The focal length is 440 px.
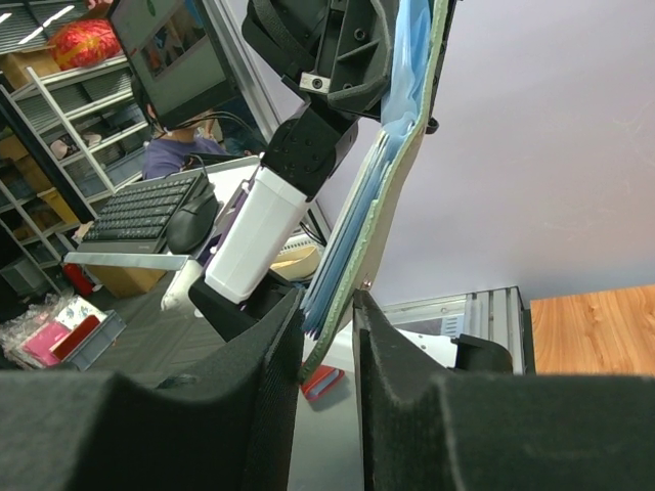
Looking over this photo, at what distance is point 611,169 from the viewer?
1.993 feet

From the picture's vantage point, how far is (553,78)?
0.572m

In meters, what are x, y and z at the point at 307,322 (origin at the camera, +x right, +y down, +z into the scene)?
(-0.006, 0.023, 0.132)

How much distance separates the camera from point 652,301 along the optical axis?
0.611 m

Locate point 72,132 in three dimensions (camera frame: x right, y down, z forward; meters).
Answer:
(-2.164, -0.960, 3.803)

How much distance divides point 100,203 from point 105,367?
1704 mm

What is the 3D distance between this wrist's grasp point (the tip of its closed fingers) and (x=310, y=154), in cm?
23.4

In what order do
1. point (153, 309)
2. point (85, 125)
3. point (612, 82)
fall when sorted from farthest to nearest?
1. point (85, 125)
2. point (153, 309)
3. point (612, 82)

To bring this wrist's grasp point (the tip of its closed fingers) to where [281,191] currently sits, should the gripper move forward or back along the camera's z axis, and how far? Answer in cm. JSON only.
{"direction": "forward", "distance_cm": 24.8}

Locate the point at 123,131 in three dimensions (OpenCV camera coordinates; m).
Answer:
(-1.904, -1.066, 4.175)

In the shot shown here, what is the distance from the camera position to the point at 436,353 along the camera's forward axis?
48.7 centimetres

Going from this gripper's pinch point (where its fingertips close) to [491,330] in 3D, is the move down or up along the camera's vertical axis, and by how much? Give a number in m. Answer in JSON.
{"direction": "down", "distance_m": 0.119}

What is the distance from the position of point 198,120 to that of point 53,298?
3.489 metres

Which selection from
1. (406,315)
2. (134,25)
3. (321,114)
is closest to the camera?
(321,114)

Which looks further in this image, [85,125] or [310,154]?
[85,125]

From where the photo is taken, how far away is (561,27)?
1.766ft

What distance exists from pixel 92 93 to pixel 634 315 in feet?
15.007

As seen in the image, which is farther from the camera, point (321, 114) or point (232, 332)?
point (232, 332)

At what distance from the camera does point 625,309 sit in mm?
619

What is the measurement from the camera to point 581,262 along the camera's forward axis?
27.39 inches

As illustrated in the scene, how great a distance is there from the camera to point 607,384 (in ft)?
0.107

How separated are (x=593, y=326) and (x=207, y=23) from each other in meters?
0.661

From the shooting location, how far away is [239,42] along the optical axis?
668mm

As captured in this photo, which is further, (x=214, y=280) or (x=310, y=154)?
(x=214, y=280)

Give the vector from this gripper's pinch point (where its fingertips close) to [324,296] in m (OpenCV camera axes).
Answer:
(-0.001, -0.003, -0.015)

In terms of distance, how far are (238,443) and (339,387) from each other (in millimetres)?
704

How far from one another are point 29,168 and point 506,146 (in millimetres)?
4566
